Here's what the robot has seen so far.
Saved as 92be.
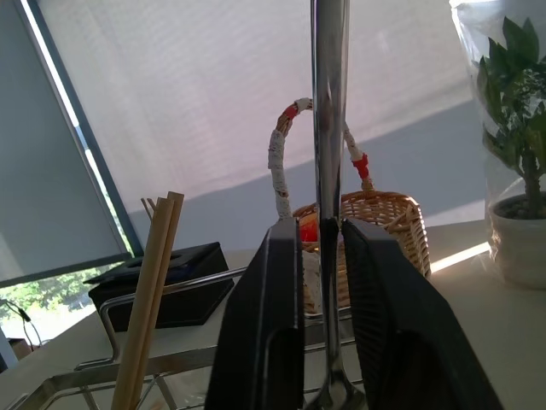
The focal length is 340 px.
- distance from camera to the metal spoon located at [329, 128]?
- Approximately 87 millimeters.
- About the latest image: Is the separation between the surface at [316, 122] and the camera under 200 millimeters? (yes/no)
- yes
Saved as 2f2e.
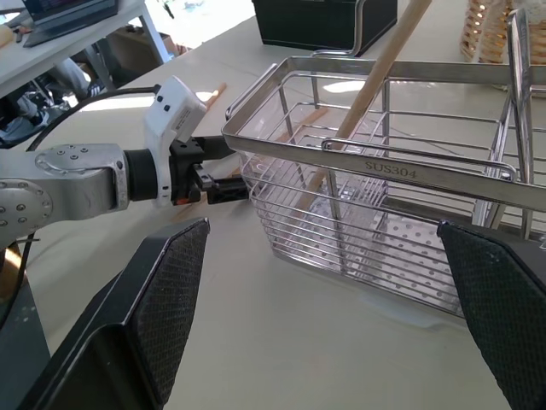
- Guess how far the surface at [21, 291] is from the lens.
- I'd estimate 341 millimeters.
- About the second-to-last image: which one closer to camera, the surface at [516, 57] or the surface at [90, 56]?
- Closer: the surface at [516, 57]
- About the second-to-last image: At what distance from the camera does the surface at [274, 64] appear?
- Somewhere near 783 millimeters.
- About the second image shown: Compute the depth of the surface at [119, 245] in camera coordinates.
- Looks like 347 millimeters.
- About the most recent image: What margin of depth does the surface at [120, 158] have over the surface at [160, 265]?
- Around 217 millimeters deeper.
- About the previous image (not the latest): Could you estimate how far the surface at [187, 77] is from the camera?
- Depth: 871 millimeters.
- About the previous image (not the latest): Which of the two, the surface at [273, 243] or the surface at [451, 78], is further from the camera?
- The surface at [451, 78], it's more distant.
